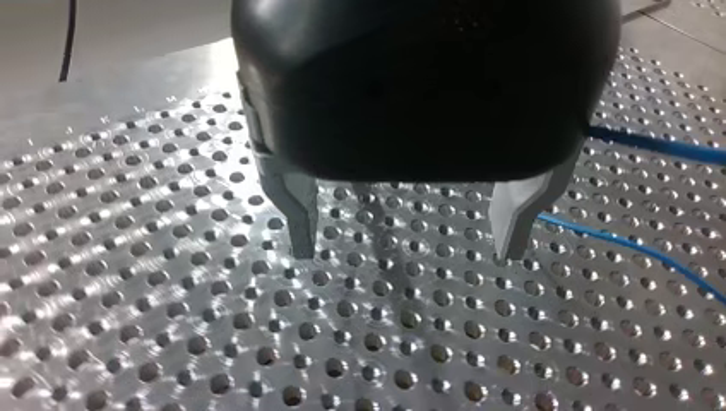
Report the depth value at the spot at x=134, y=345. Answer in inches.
8.3 in
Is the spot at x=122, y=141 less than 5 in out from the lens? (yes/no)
no
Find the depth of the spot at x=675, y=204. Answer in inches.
11.6 in
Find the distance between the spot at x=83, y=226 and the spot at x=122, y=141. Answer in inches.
2.5 in
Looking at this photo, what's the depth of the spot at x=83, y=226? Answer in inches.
9.8 in
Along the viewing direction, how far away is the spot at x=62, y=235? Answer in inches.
9.7 in
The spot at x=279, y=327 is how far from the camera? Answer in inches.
8.8 in
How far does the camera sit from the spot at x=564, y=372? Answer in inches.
8.6 in
